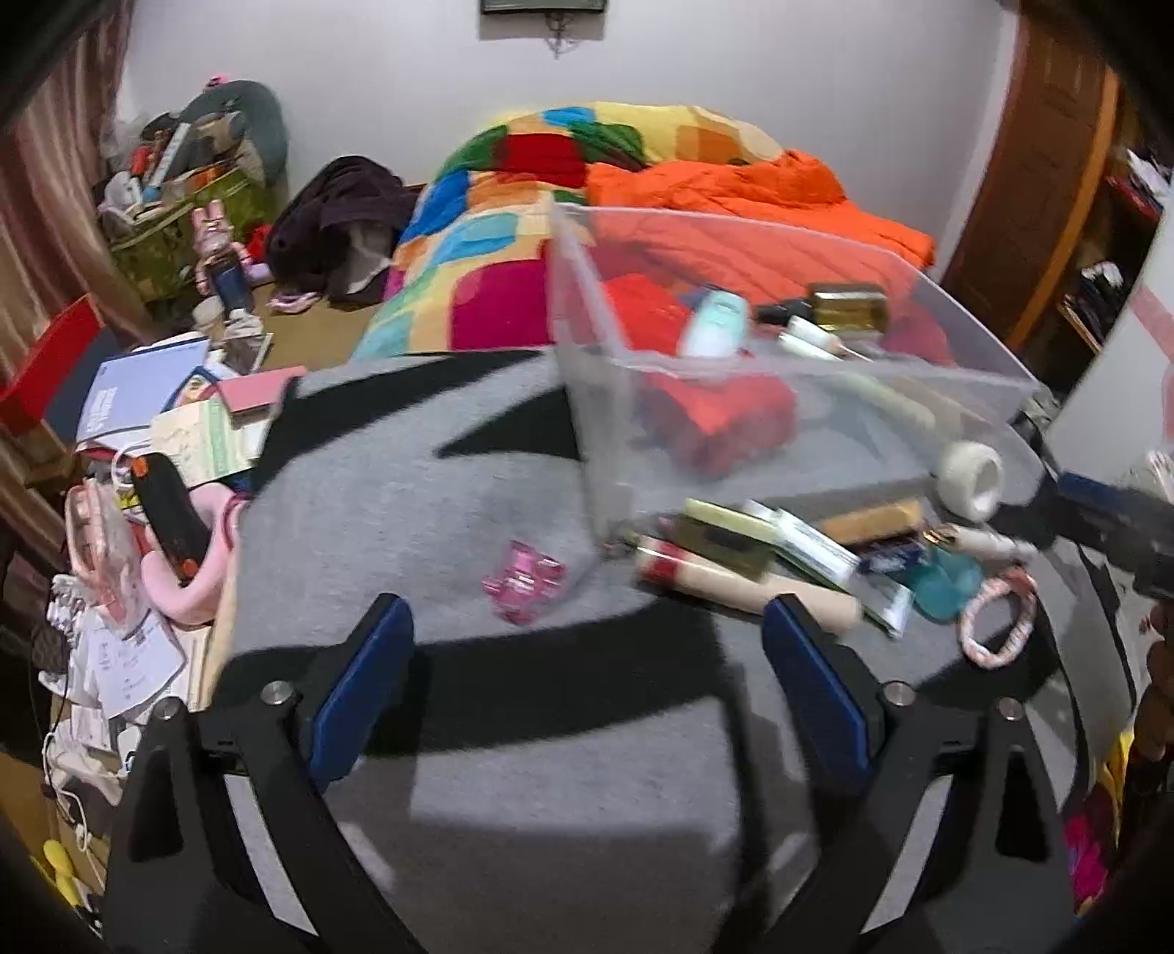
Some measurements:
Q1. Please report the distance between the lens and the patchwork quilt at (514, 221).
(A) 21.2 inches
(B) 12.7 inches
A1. A

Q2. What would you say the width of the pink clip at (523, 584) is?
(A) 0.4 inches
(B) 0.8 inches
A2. B

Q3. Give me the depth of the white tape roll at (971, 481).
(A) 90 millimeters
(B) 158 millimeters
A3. B

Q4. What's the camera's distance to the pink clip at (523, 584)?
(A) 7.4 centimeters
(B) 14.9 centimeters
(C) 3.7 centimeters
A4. B

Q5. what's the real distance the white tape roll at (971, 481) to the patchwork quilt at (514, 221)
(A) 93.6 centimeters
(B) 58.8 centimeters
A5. B

